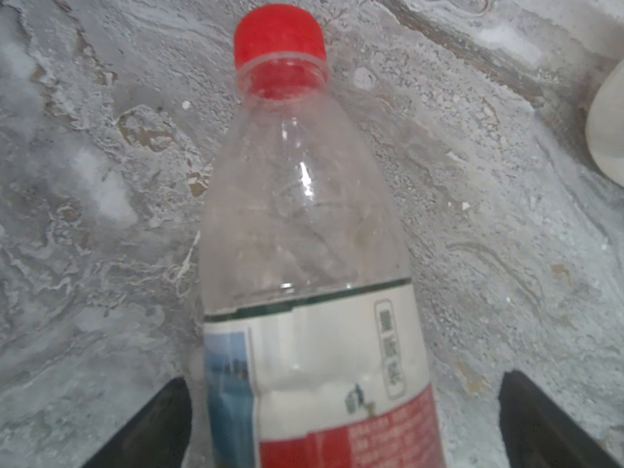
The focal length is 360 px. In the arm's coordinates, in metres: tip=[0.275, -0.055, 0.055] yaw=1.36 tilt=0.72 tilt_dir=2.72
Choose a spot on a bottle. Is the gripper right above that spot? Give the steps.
Bottle: at (321, 399)
Going straight down, the gripper lands at: (342, 398)
Gap right in the image ~ -0.007 m
Gap up in the image ~ 0.005 m
Image right, in the arm's axes = (cos(yaw), sin(yaw)) = (cos(1.36), sin(1.36)) = (0.209, 0.978)
Image up, in the arm's axes = (-sin(yaw), cos(yaw)) = (-0.978, 0.209)
Move = gap right * image right + gap up * image up = -0.007 * (0.209, 0.978) + 0.005 * (-0.978, 0.209) = (-0.006, -0.006) m
Goal = tip + move = (0.275, -0.055) + (-0.006, -0.006) = (0.269, -0.061) m
Distance to move = sqrt((-0.006)**2 + (-0.006)**2) = 0.008 m
Lined up (within 0.02 m)? 0.008 < 0.02, so yes
